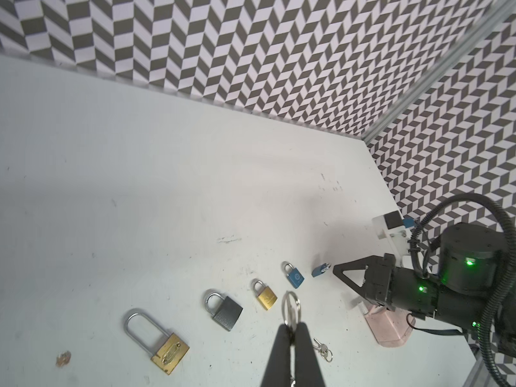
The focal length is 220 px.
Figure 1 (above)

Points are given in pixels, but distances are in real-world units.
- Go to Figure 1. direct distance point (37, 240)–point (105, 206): 2.6 inches.
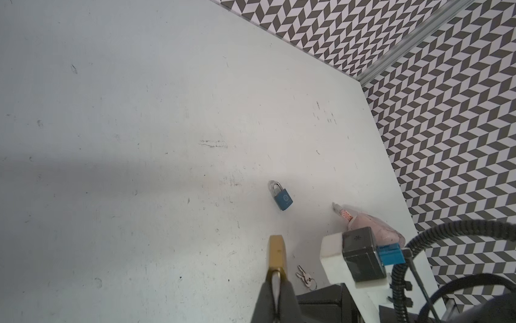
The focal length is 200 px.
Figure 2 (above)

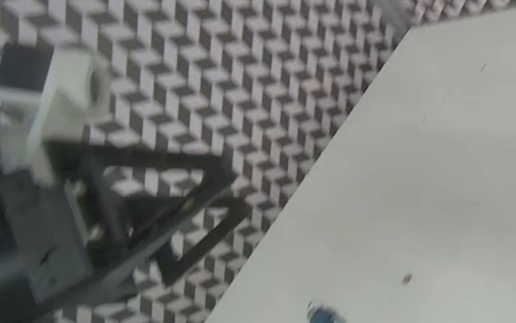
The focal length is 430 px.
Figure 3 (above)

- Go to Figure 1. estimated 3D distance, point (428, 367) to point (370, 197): 15.7 inches.
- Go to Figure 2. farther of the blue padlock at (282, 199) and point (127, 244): The blue padlock at (282, 199).
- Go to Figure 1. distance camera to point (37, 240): 10.3 inches.
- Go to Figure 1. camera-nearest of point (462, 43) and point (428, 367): Point (428, 367).
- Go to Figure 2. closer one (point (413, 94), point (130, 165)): Point (130, 165).
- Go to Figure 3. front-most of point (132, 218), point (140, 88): Point (132, 218).
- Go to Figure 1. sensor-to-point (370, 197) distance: 23.8 inches.
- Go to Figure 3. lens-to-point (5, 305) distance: 9.8 inches.
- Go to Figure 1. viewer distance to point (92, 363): 8.8 inches.
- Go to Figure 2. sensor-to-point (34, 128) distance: 7.7 inches.
